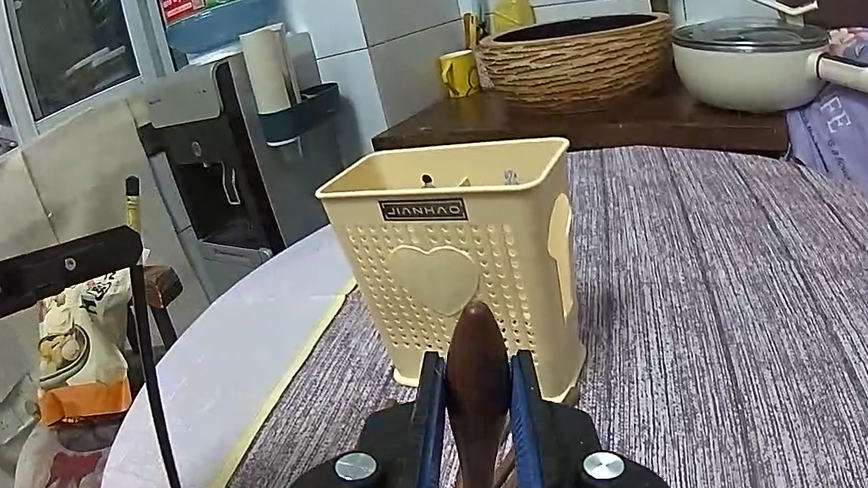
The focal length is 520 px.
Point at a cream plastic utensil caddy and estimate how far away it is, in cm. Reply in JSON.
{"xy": [434, 230], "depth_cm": 28.4}
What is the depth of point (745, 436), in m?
0.255
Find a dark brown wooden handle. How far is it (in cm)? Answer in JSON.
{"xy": [476, 359], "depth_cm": 11.3}
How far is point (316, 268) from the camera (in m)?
0.562
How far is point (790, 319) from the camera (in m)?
0.328
